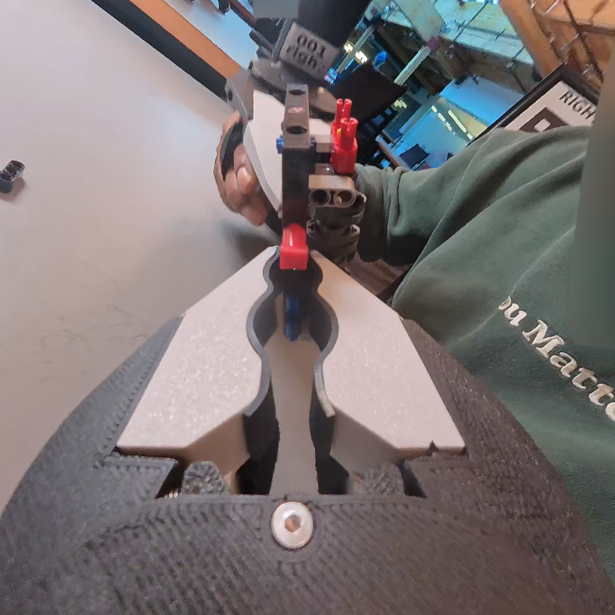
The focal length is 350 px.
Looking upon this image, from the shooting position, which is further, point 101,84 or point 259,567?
point 101,84

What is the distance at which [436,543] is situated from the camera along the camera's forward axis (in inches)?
2.02

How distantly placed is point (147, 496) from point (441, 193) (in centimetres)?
42.2

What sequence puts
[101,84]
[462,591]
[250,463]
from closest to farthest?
[462,591] < [250,463] < [101,84]

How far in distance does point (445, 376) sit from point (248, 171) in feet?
0.59

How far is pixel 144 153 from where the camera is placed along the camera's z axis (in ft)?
1.03

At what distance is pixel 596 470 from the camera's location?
0.668 feet

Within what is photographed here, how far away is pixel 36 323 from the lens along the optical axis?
0.515ft

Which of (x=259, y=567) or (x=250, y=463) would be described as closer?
(x=259, y=567)

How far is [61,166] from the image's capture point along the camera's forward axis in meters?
0.23

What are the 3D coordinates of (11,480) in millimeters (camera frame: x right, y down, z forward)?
(-102, 59, 121)

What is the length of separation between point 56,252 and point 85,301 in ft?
0.12

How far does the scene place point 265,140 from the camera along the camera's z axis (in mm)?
199

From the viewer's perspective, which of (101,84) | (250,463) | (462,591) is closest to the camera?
(462,591)

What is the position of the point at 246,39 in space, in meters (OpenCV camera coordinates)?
(-0.182, -0.798, 0.985)

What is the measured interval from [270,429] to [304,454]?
0.15 metres

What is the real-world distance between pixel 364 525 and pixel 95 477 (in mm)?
45

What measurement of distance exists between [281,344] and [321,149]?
18.2cm

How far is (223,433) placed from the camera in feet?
0.22

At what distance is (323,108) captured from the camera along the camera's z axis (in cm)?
25.2

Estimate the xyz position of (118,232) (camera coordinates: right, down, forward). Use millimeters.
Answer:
(-127, -51, 228)

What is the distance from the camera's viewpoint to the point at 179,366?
0.265ft
